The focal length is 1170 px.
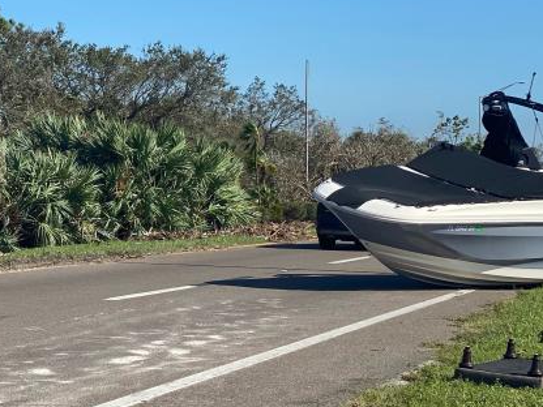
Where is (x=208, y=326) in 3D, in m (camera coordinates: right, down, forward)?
(-0.67, 1.30, 12.38)

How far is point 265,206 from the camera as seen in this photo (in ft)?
119

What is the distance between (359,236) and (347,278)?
2.20 m

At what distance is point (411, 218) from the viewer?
16.1 metres

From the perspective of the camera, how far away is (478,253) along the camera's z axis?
53.7 ft

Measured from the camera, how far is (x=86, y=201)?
85.4 feet

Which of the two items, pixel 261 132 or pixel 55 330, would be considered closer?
pixel 55 330

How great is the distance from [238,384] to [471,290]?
28.0 feet

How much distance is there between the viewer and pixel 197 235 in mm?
30506

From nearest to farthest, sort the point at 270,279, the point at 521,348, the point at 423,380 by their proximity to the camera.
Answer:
the point at 423,380
the point at 521,348
the point at 270,279

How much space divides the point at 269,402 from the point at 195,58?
145ft

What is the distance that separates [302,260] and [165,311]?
377 inches

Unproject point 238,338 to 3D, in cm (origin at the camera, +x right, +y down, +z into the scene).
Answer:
(-33, 133, 1155)

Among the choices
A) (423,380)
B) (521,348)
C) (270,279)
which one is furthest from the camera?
(270,279)

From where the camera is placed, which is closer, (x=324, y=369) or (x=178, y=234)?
(x=324, y=369)

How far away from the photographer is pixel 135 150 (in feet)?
95.6

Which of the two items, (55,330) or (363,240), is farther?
(363,240)

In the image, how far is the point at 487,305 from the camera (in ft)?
48.0

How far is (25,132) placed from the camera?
2923 cm

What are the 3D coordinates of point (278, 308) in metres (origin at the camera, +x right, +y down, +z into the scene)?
(0.08, 1.28, 14.36)

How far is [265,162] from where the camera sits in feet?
125

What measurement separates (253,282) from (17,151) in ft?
29.0

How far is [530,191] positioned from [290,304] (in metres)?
4.16
